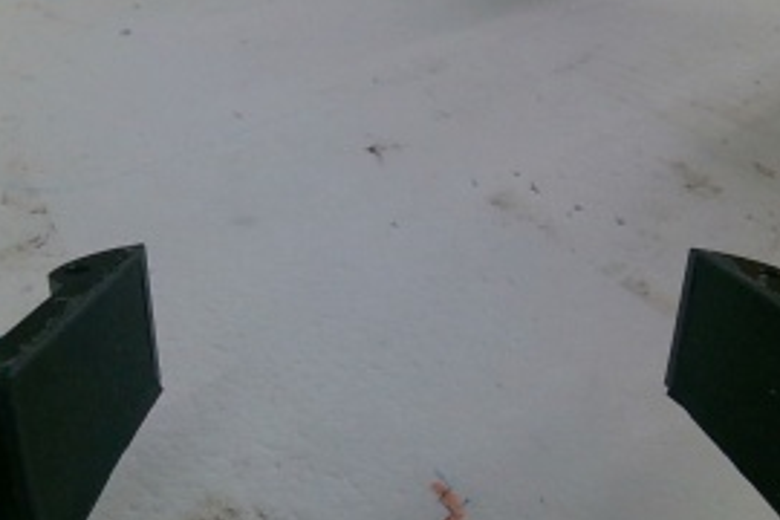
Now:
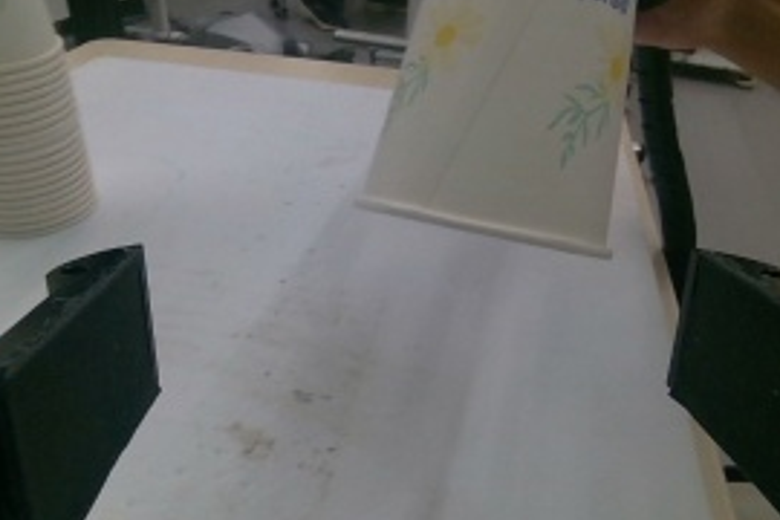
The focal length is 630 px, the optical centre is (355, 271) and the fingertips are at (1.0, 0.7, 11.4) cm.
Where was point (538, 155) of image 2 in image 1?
out of view
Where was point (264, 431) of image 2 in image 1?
[711, 179]
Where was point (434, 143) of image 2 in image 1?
out of view
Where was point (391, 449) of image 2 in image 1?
out of view
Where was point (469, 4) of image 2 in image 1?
out of view
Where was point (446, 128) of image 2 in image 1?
out of view
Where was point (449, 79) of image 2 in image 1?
out of view
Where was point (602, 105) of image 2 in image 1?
out of view
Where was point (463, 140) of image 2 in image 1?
out of view
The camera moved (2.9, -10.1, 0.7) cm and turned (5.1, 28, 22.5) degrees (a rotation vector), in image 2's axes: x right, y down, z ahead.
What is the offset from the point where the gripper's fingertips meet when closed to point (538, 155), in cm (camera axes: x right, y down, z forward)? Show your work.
In image 1: out of view, so can't triangulate
Estimated depth ≈ 15.1 cm
Right of the camera = (x − centre x) × depth / focal length = (538 − 355) × 15.1 / 630 = 4.4 cm
Down from the camera = (y − centre y) × depth / focal length = (155 − 271) × 15.1 / 630 = -2.8 cm
Offset = (right, down, depth) − fingertips = (4.4, -2.8, 15.1) − (1.0, 0.7, 11.4) = (3.4, -3.5, 3.7) cm
If I closed now, would that point be between the fingertips? no
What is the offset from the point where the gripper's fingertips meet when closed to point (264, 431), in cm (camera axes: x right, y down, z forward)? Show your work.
In image 1: (711, 179)
Lens distortion: small
Without the rotation = (711, 179) rotated by (-5.1, -28, -22.5) degrees = (334, 186)
Parallax in y = 186 − 431 = -245 px
Pixels from centre = 186 − 271 = -85 px
Depth = (focal length × move down − pixels from centre × move ahead) / parallax = (630 × (-10.1) − (-85) × 0.7) / (-245) = (-6363 − (-59.5)) / (-245) = -6303.5 / (-245) = 25.7 cm
Right of the camera = (x − centre x) × depth / focal length = (264 − 355) × 25.7 / 630 = -3.7 cm
Down from the camera = (y − centre y) × depth / focal length = (431 − 271) × 25.7 / 630 = 6.5 cm
Offset = (right, down, depth) − fingertips = (-3.7, 6.5, 25.7) − (1.0, 0.7, 11.4) = (-4.7, 5.8, 14.3) cm
If I closed now, would that point be between the fingertips? no
